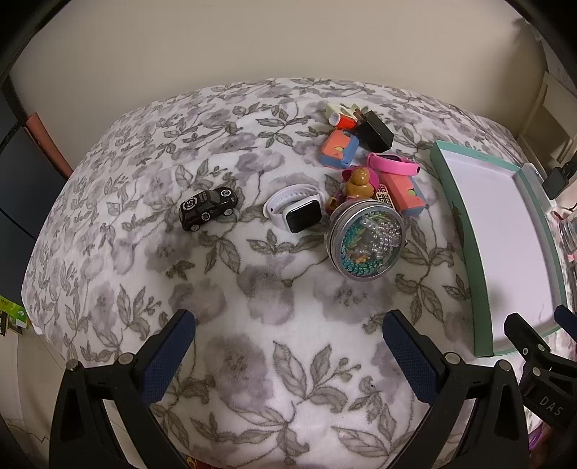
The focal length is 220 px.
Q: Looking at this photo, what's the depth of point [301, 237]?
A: about 225 mm
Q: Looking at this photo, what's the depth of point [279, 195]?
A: about 235 mm
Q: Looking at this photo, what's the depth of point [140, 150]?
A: about 352 mm
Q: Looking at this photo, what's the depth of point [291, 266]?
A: about 212 mm
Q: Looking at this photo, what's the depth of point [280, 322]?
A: about 189 mm
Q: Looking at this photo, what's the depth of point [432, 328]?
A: about 169 mm
